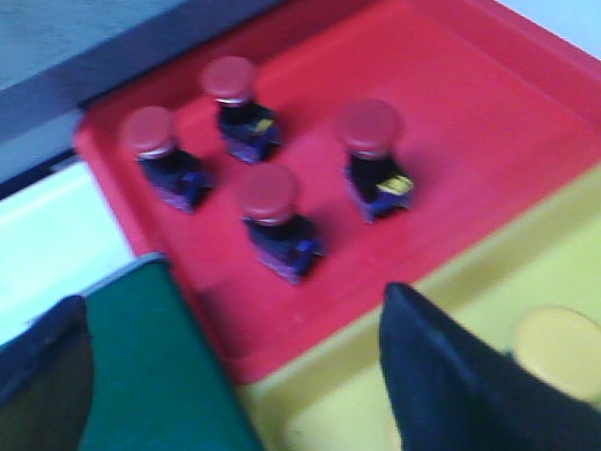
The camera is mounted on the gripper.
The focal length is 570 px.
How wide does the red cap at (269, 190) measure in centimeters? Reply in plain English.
Maybe 3.2 cm.

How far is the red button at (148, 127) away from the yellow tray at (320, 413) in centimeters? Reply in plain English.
They're about 19.5 cm apart.

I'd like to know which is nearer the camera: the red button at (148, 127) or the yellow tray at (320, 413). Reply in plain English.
Should be the yellow tray.

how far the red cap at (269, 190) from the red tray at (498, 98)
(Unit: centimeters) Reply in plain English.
Around 20.6 cm.

